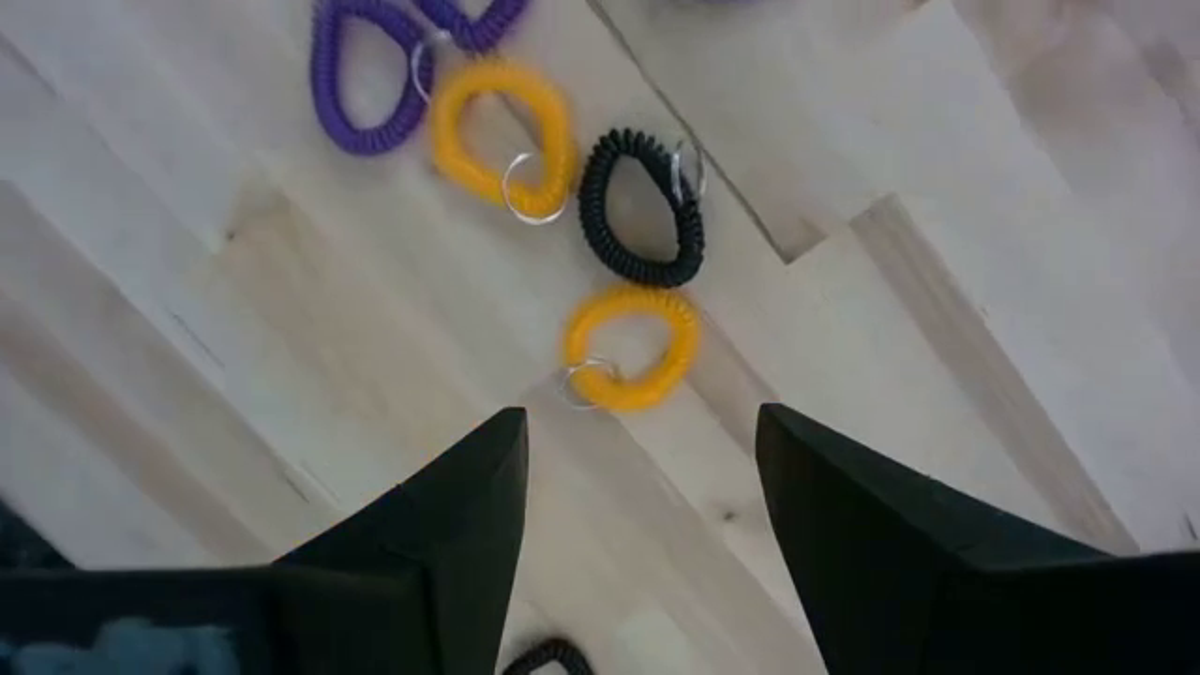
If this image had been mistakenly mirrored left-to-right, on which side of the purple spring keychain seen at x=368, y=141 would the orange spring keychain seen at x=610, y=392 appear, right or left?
left
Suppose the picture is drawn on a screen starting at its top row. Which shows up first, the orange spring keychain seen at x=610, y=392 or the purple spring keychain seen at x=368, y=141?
the purple spring keychain
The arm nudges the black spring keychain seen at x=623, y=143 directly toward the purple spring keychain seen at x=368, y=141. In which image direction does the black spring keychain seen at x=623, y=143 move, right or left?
left
